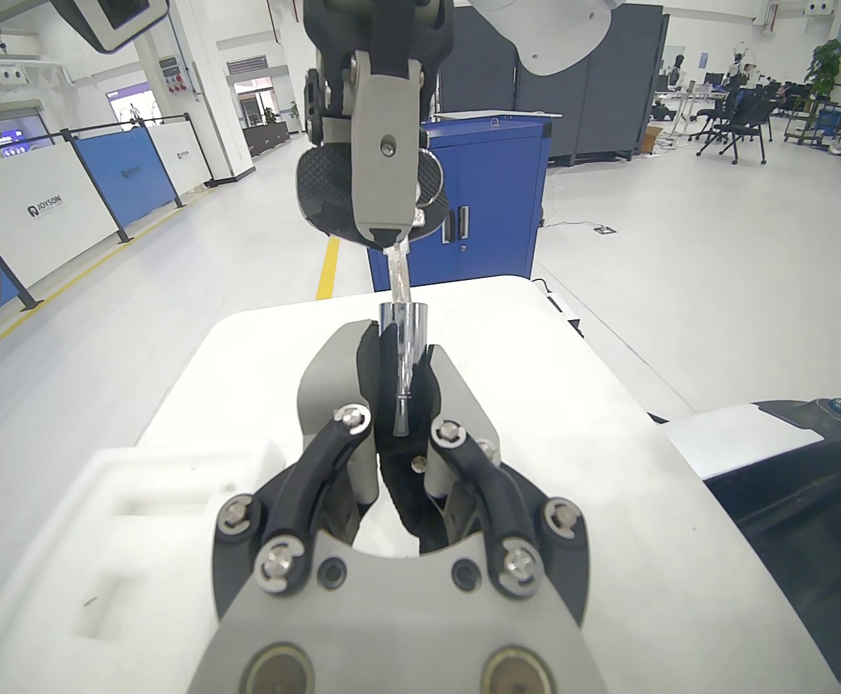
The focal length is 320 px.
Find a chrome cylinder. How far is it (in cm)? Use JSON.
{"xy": [410, 317], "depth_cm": 11.8}
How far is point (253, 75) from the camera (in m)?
5.506
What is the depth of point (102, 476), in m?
0.303
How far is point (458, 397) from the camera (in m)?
0.100
